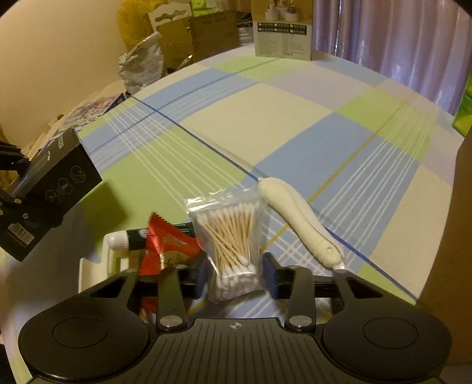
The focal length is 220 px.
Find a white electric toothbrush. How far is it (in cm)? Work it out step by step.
Position in the image: (297, 224)
Opposite edges: (293, 231), (314, 213)
Size in the image = √((314 - 293)² + (231 - 213)²) = 28 px
True size ≈ 2.3 cm
Distance = focal length · true size / size in the image = 220 · 2.3 / 28 = 18.1 cm
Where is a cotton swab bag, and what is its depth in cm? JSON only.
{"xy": [233, 244], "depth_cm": 14.2}
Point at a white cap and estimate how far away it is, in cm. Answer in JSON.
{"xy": [117, 240], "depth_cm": 15.8}
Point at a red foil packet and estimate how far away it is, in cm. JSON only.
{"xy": [168, 244], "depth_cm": 13.1}
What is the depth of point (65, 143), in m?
0.145
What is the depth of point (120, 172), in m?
0.250
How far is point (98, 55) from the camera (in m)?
1.058
